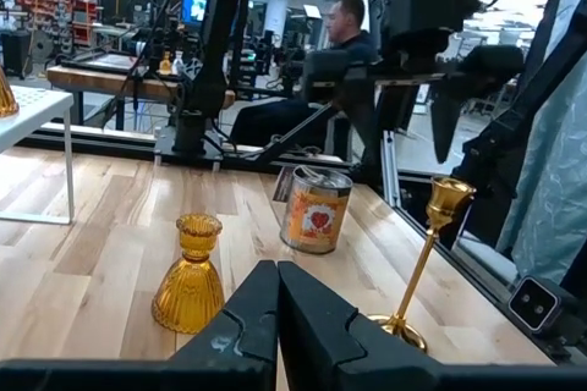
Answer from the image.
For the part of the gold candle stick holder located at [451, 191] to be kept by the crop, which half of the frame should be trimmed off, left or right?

Left.

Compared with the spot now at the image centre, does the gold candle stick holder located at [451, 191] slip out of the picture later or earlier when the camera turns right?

Later.

